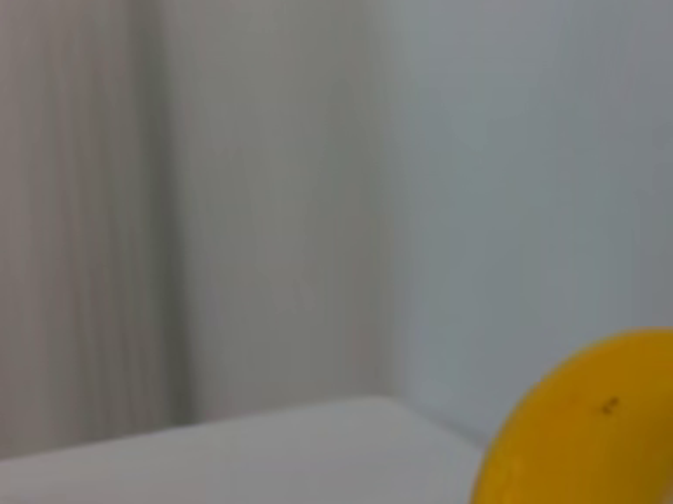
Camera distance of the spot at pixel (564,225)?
Roughly 62.1 cm from the viewpoint.
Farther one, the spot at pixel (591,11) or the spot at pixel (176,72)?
Farther: the spot at pixel (176,72)
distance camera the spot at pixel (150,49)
Maybe 138.1 cm.
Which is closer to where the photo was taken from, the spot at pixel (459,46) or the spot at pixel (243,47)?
The spot at pixel (459,46) is closer.
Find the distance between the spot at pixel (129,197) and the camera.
151.3 cm, roughly.
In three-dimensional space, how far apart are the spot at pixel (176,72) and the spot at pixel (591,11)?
Straight line: 80.9 cm.
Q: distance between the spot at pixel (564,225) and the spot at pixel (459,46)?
roughly 14.6 cm
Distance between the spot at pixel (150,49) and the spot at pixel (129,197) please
About 23.7 cm, straight-line.
